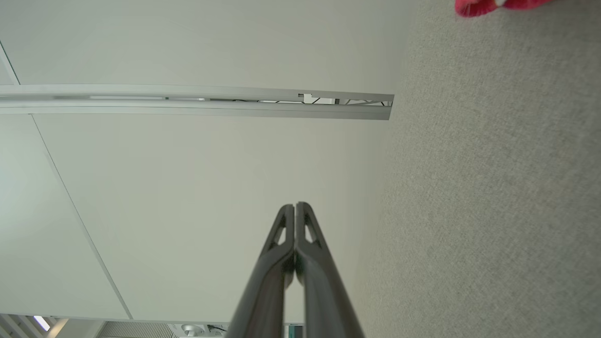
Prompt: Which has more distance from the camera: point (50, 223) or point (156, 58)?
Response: point (50, 223)

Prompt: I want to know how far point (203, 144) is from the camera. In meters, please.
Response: ~0.630 m

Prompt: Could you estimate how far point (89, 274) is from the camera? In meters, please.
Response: ~0.853 m

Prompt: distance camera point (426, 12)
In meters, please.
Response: ~0.286 m

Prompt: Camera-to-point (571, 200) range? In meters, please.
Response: ~0.122 m

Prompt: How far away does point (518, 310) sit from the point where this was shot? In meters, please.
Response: ~0.149 m

